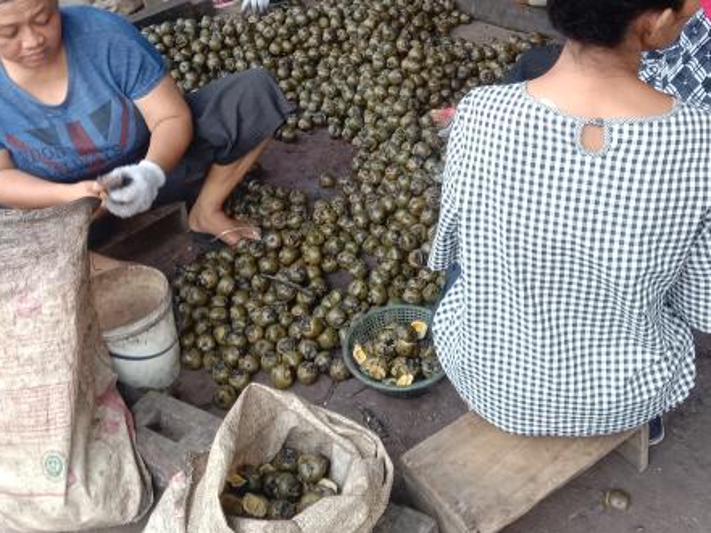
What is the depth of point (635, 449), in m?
2.469
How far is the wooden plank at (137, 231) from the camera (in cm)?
358.8
